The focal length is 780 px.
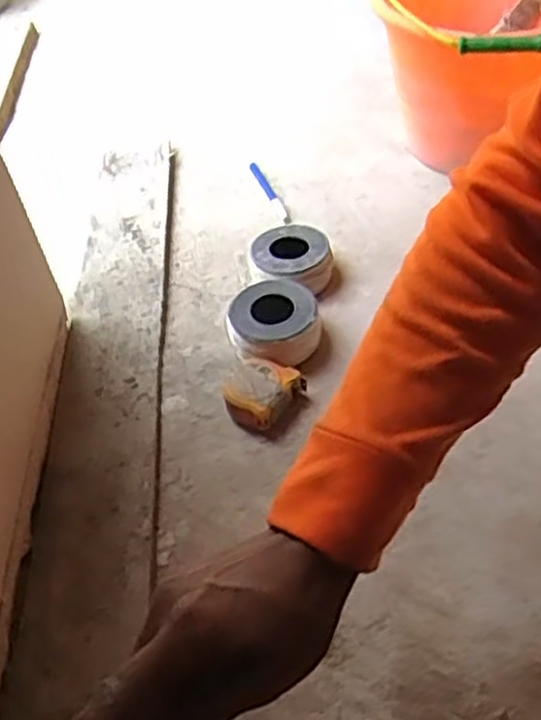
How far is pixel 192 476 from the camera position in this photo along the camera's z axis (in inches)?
26.99

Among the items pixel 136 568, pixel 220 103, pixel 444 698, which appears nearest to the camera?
pixel 444 698

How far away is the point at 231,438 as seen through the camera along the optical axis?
712mm

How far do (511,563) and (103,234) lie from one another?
57.4 centimetres

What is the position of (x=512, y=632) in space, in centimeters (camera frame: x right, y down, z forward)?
(17.3, 19.4, 56.3)

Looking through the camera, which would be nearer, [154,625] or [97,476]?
[154,625]

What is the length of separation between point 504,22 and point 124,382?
2.122 feet

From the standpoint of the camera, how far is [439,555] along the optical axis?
618 millimetres

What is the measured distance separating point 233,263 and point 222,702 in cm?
56.3

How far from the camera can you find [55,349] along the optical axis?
2.531 feet

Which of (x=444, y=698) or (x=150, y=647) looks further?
(x=444, y=698)

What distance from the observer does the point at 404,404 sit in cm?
41.6

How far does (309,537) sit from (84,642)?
267 millimetres

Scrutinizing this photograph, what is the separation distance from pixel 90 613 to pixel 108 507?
0.298ft

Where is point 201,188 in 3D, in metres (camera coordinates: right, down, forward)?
(-0.151, -0.376, 1.686)

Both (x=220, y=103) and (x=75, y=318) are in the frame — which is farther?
(x=220, y=103)

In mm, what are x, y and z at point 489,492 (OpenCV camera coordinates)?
(184, 111, 657)

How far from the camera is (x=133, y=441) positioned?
27.57 inches

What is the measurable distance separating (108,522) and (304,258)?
1.066 feet

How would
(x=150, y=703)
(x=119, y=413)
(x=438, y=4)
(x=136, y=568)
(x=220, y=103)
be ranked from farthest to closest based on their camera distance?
1. (x=220, y=103)
2. (x=438, y=4)
3. (x=119, y=413)
4. (x=136, y=568)
5. (x=150, y=703)

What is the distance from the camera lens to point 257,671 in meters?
0.380

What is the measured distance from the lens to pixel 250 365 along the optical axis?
0.729 m

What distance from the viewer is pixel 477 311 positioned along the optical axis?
0.416 m
